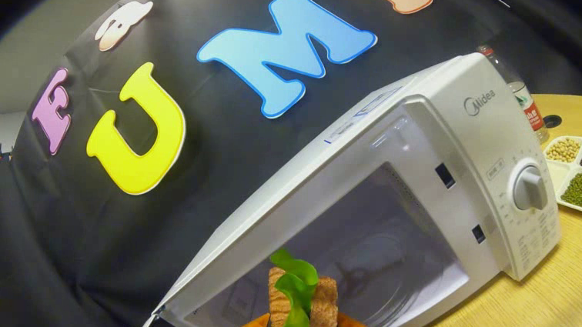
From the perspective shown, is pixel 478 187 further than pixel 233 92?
No

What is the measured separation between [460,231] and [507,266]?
0.09 meters

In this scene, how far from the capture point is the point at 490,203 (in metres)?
0.14

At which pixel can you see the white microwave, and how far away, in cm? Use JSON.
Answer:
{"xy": [458, 122], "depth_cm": 13.1}

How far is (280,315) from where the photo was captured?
4.20 inches

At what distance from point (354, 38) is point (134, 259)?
84.1 cm

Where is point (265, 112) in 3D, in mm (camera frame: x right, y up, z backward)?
(-53, 121, -503)

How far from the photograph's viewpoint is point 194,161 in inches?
20.24

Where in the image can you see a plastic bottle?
(520,95)

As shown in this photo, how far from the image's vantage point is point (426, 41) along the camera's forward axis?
469mm

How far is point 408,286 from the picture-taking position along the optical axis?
21.9 cm

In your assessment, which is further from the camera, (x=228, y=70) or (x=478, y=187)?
(x=228, y=70)

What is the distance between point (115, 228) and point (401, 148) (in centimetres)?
71.1

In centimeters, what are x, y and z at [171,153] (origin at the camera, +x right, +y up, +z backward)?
(-26.4, 3.6, -50.5)

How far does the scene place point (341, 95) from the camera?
1.613 feet

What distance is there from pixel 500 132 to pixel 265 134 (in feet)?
1.39

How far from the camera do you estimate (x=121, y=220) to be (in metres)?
0.54

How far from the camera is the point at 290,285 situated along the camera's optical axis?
0.381 ft
